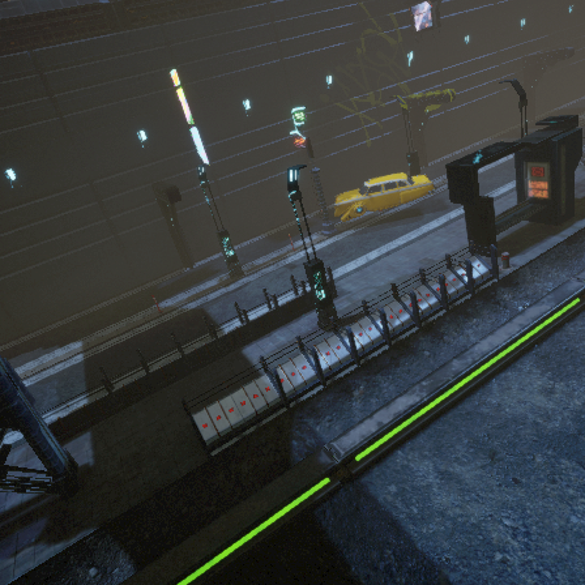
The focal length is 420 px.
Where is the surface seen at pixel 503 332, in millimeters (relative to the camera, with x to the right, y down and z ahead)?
(6248, 1137, 12354)

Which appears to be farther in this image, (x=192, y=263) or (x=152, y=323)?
(x=192, y=263)

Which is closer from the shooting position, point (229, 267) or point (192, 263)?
point (229, 267)

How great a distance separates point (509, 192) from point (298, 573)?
1947 cm

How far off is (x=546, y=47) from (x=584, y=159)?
1835 centimetres

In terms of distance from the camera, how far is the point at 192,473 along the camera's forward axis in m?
10.6

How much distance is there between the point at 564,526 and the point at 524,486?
0.98m

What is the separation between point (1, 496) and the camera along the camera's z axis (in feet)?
38.0

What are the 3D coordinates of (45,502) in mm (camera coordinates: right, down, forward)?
(-6229, 5237, 10992)

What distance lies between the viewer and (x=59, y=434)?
505 inches

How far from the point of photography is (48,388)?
629 inches

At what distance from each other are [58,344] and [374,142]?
21833 millimetres

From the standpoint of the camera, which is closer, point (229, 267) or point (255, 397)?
point (255, 397)

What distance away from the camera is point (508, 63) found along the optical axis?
3087cm

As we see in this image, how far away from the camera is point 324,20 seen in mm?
23335

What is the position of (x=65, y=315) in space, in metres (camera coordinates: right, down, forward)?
(-11.73, 1.10, 21.98)

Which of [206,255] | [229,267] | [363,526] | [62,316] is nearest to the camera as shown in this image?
[363,526]

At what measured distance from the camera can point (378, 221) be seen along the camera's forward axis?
72.8 feet

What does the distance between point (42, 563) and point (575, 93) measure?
1843 inches

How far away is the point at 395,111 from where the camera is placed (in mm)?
27393

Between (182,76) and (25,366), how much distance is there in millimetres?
15520

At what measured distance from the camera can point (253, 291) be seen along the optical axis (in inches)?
732

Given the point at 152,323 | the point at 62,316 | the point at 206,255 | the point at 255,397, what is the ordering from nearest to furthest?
the point at 255,397 < the point at 152,323 < the point at 62,316 < the point at 206,255
